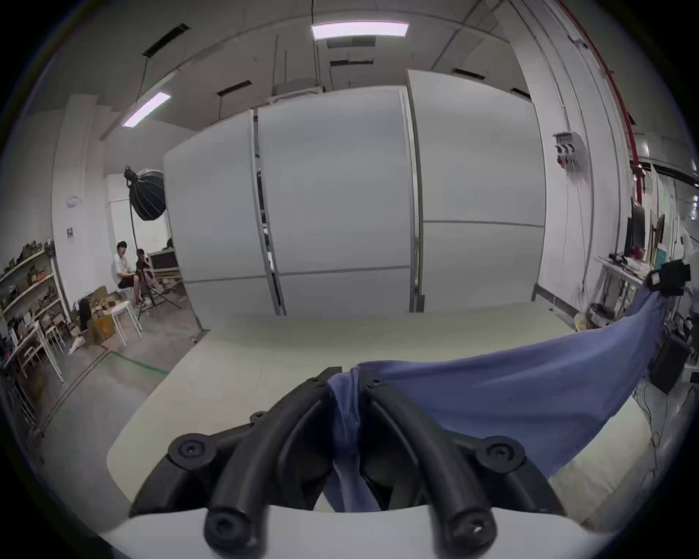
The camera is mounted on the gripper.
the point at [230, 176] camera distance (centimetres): 118
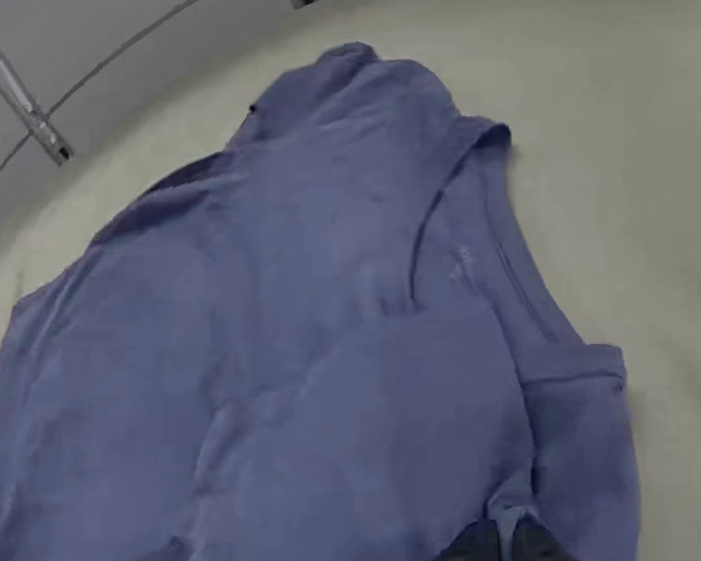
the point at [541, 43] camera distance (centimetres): 37
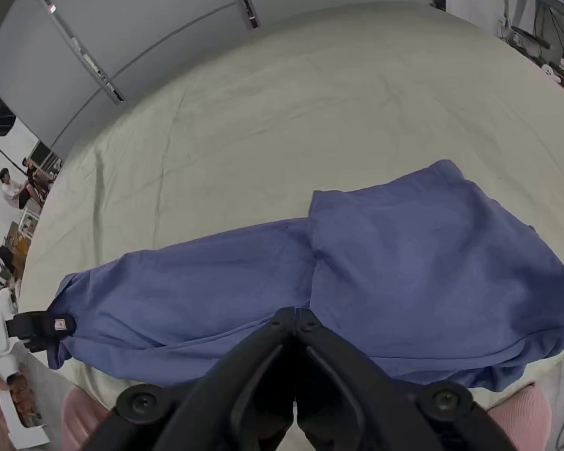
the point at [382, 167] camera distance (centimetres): 21
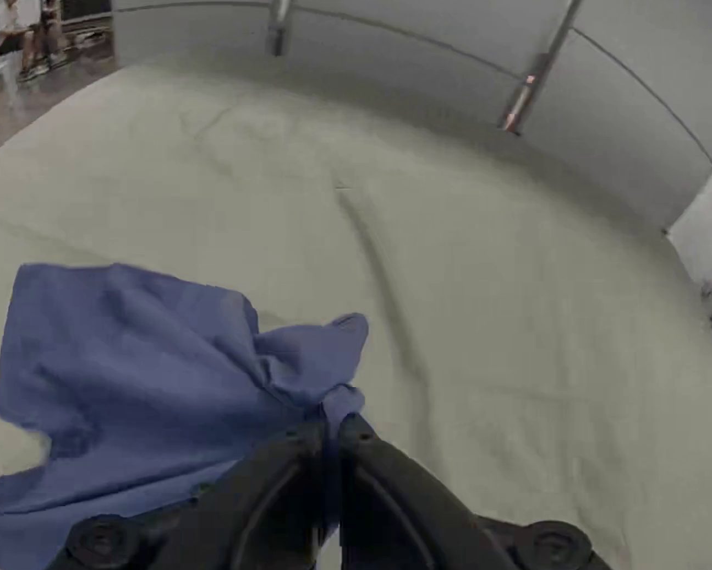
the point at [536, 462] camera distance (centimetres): 25
